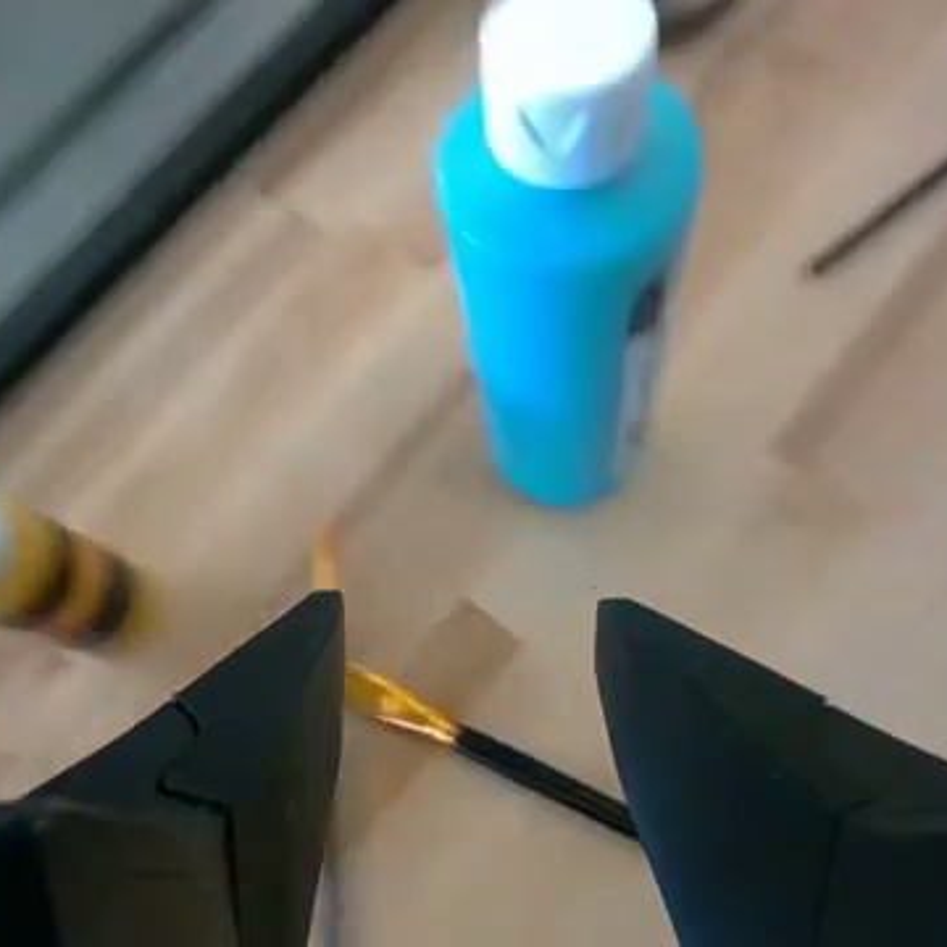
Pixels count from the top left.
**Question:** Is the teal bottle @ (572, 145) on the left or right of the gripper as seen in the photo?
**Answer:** right

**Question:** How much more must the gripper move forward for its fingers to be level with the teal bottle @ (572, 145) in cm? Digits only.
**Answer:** 5.3

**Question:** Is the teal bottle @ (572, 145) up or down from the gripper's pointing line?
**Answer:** up

